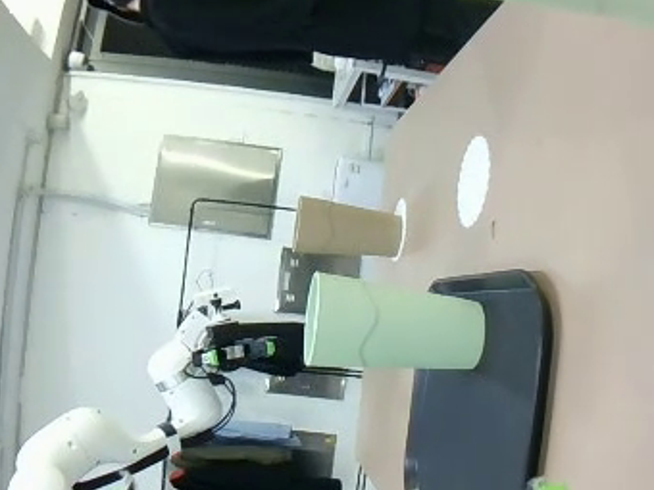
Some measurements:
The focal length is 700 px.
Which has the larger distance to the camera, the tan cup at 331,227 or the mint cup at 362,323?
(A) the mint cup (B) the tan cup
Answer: (B) the tan cup
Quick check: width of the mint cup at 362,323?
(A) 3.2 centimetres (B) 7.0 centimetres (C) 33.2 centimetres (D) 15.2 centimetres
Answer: (B) 7.0 centimetres
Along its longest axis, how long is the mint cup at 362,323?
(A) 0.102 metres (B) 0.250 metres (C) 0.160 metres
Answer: (C) 0.160 metres
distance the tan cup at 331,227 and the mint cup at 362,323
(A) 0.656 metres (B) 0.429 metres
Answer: (B) 0.429 metres
